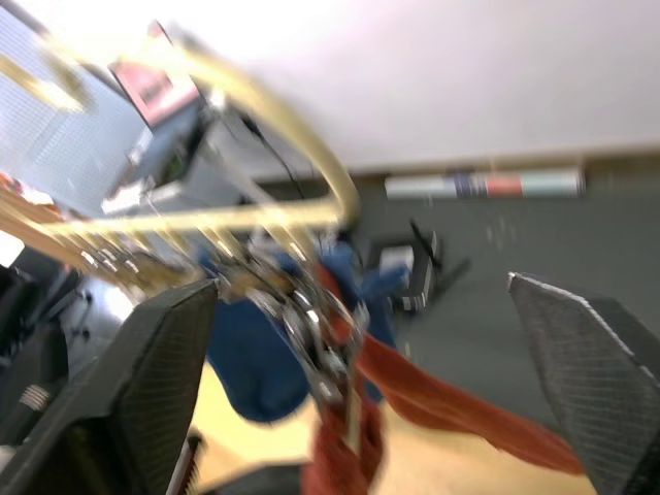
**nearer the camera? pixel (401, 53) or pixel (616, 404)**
Pixel (616, 404).

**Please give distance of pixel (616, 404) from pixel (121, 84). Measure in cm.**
About 158.1 cm.

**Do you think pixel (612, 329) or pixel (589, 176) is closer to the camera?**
Pixel (612, 329).

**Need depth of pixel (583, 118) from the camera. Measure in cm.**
About 88.7 cm.

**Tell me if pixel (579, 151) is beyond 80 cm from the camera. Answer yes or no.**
Yes.

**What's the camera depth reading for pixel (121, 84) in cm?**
About 133.7 cm.

